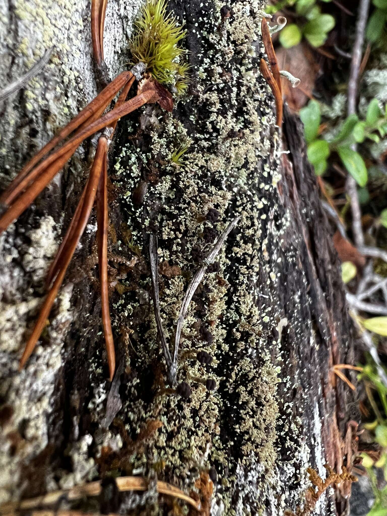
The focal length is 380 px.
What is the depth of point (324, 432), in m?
0.071
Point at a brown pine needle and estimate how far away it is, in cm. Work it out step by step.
Position in the image: (104, 262)
Edges: (100, 138), (111, 380)
Size in pixels = sqrt((111 - 100)^2 + (380 - 138)^2) = 242 px
Physical size: about 3.6 cm
Depth = focal length * physical size / size in pixels = 380 * 3.6 / 242 = 5.7 cm
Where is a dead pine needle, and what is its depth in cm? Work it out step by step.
Position in the image: (272, 71)
Edges: (263, 18), (281, 125)
Size in pixels = sqrt((281 - 263)^2 + (125 - 18)^2) = 109 px
Physical size: about 2.0 cm
Depth = focal length * physical size / size in pixels = 380 * 2.0 / 109 = 7.0 cm
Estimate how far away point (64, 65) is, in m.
0.059
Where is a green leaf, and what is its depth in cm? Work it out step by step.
Position in the image: (311, 120)
Edges: (309, 143), (312, 100)
Size in pixels = sqrt((312 - 309)^2 + (143 - 100)^2) = 43 px
Physical size: about 1.2 cm
Depth = focal length * physical size / size in pixels = 380 * 1.2 / 43 = 10.6 cm
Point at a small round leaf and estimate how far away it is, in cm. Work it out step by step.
Position in the image: (354, 164)
Edges: (342, 147), (365, 184)
Size in pixels = sqrt((365 - 342)^2 + (184 - 147)^2) = 44 px
Physical size: about 1.3 cm
Depth = focal length * physical size / size in pixels = 380 * 1.3 / 44 = 11.2 cm
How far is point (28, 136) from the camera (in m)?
0.055
